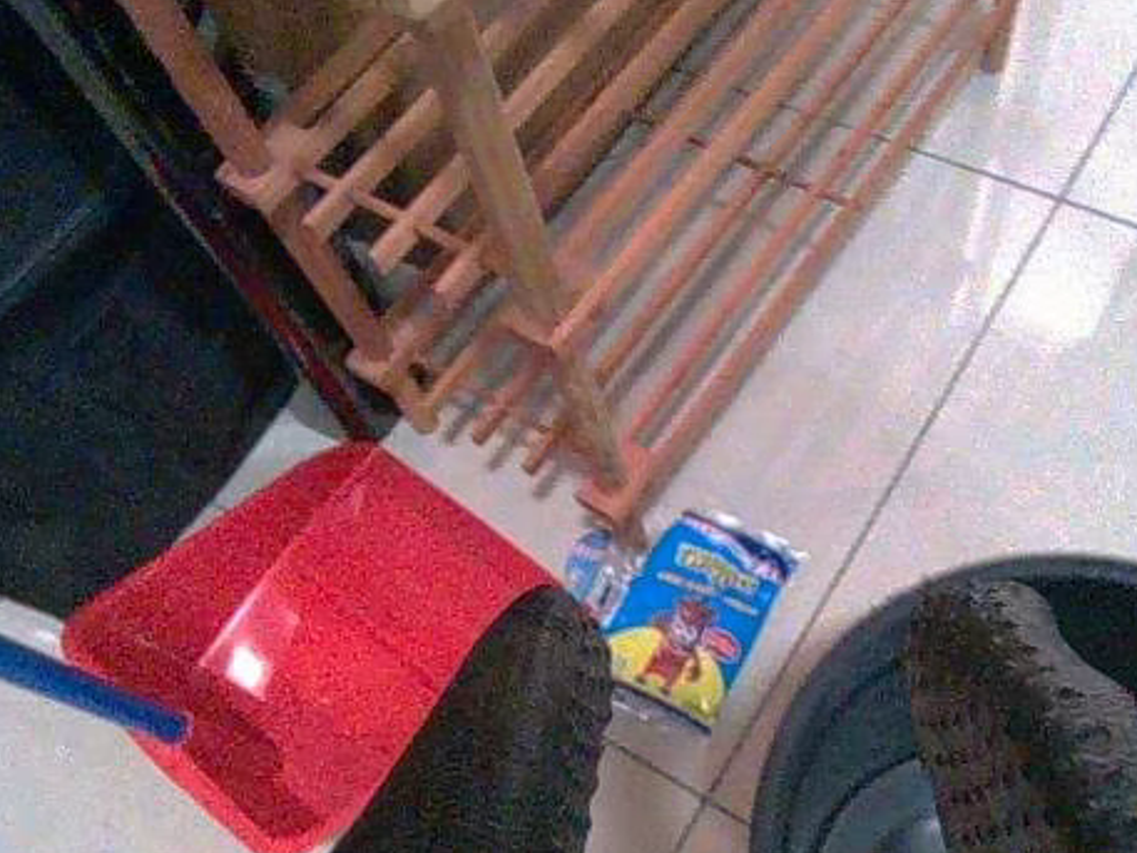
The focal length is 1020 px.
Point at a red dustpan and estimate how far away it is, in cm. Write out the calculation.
Location: (299, 640)
Edges: (166, 771), (421, 476)
Apparent span = sqrt((421 - 166)^2 + (771 - 476)^2) = 390 px
Physical span: about 28.0 cm
Distance from the camera = focal length * physical span / apparent span = 1020 * 28.0 / 390 = 73.2 cm
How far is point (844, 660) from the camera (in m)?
0.430
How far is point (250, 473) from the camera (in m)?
0.817
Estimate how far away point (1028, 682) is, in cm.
7.9
